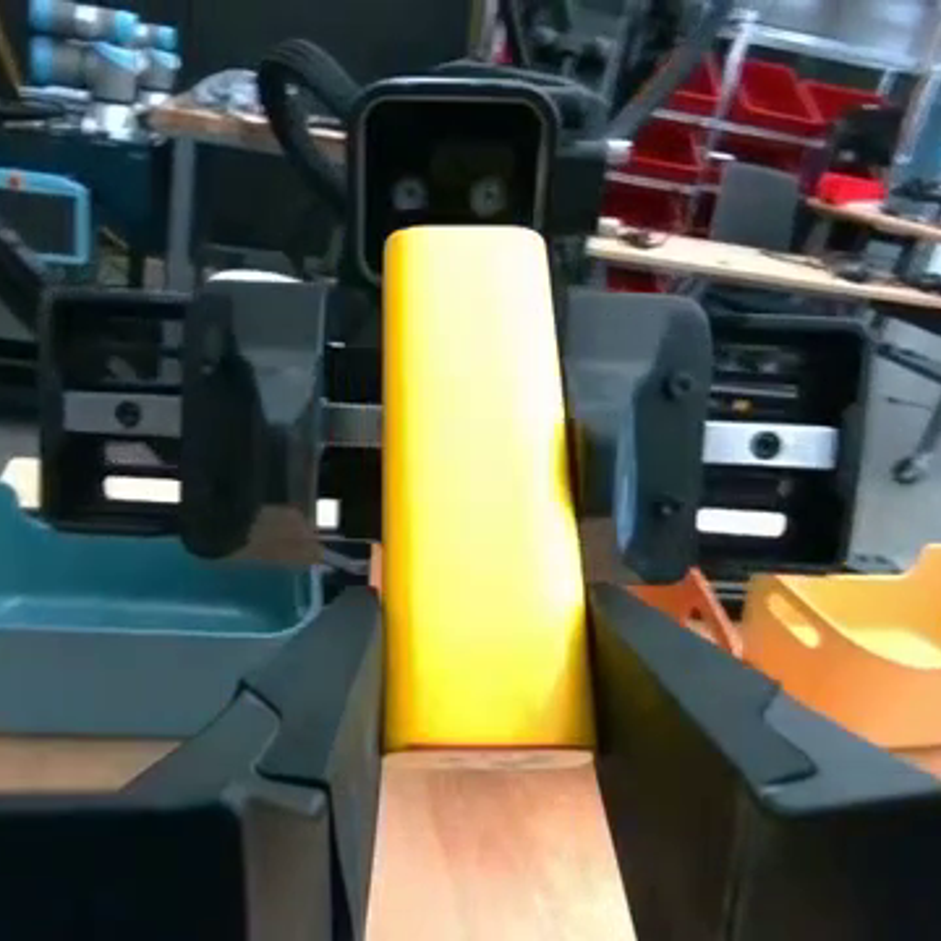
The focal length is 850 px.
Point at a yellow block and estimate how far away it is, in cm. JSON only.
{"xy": [482, 576], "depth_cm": 10.1}
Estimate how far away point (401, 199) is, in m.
0.197
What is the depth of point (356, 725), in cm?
8.0
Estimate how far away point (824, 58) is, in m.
4.453
